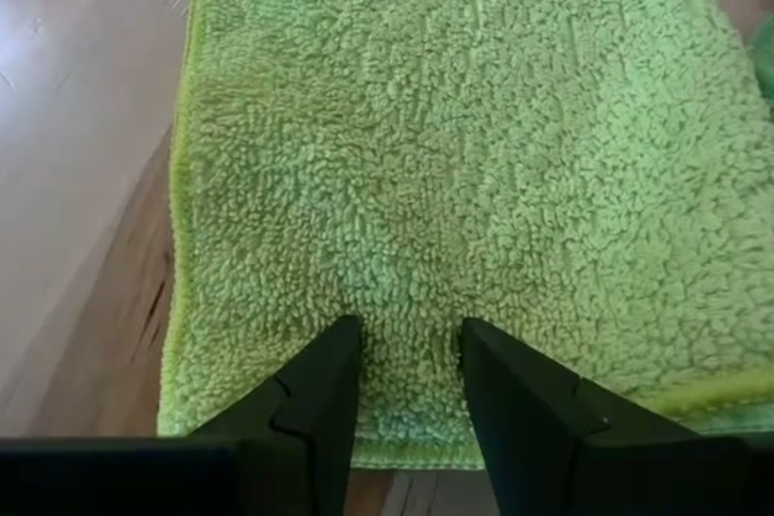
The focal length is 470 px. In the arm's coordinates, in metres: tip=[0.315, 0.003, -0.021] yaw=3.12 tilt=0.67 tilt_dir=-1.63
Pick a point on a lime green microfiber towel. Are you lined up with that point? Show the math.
Lime green microfiber towel: at (493, 155)
Where the gripper would land if it went straight down: (415, 341)
Error right in the picture ≈ 0.020 m
Error up in the picture ≈ 0.044 m
Picture right, in the arm's axes = (cos(yaw), sin(yaw)) = (cos(3.12), sin(3.12)) = (-1.000, 0.022)
Picture up, in the arm's axes = (-sin(yaw), cos(yaw)) = (-0.022, -1.000)
Move = error right × picture right + error up × picture up = 0.020 × (-1.000, 0.022) + 0.044 × (-0.022, -1.000) = (-0.021, -0.044) m
Goal = tip + move = (0.315, 0.003) + (-0.021, -0.044) = (0.294, -0.041) m
Distance to move = √((-0.021)² + (-0.044)²) = 0.049 m
Lined up (within 0.02 m)? 0.049 ≥ 0.02, so no
